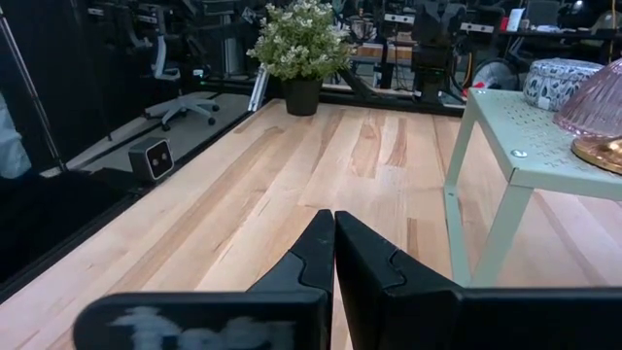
the spot at (434, 210) distance to camera ... 39 cm.
far object the spot at (326, 193) vs the spot at (272, 57) ... The spot at (272, 57).
camera range to the spot at (330, 139) ... 58 cm.
real distance the spot at (326, 193) to the spot at (398, 154) ... 18 cm.
depth at the spot at (234, 123) ... 64 cm.
the spot at (398, 154) depth (from camera) ... 53 cm.
sensor-to-spot at (277, 123) distance ... 64 cm.
the spot at (272, 57) to the spot at (277, 123) dist ... 13 cm.
